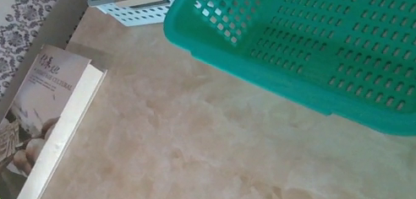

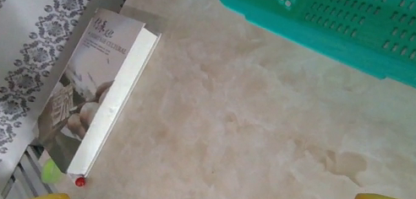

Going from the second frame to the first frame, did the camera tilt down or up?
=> Up.
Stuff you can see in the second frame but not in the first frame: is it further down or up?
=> Down.
